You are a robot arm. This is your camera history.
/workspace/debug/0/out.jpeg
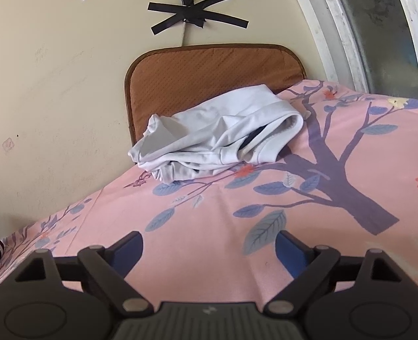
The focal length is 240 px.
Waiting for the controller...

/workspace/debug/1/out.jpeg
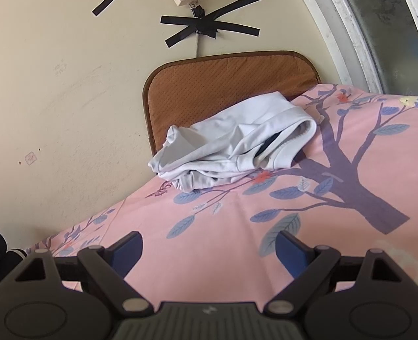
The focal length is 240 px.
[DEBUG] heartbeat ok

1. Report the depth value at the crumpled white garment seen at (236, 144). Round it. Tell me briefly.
Looks like 31 cm.
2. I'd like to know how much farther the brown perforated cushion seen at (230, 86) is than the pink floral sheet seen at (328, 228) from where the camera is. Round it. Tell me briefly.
About 31 cm.
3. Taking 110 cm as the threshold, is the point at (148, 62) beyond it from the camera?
no
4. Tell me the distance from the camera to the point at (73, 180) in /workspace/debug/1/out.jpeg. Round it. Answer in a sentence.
The depth is 50 cm.
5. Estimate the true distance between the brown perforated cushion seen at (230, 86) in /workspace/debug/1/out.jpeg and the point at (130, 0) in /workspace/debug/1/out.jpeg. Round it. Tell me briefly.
Around 29 cm, point to point.
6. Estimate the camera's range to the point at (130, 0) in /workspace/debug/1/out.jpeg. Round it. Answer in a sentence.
The depth is 40 cm.
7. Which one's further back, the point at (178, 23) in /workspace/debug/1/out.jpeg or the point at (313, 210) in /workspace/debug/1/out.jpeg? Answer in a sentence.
The point at (178, 23) in /workspace/debug/1/out.jpeg is further.
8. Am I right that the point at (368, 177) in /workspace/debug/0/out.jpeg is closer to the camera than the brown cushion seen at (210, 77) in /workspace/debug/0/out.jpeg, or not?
yes
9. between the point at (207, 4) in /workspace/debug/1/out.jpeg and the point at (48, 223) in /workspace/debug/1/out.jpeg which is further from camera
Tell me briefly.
The point at (48, 223) in /workspace/debug/1/out.jpeg.
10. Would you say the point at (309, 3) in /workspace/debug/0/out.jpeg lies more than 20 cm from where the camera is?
yes
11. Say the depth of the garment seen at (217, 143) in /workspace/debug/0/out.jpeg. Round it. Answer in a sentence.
It's roughly 29 cm from the lens.
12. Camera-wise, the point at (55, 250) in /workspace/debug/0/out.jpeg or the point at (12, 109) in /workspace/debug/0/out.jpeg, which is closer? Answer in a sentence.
Pretty sure it's the point at (55, 250) in /workspace/debug/0/out.jpeg.
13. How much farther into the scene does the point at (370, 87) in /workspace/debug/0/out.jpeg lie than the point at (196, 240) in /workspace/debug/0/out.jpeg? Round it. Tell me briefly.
24 cm more distance.
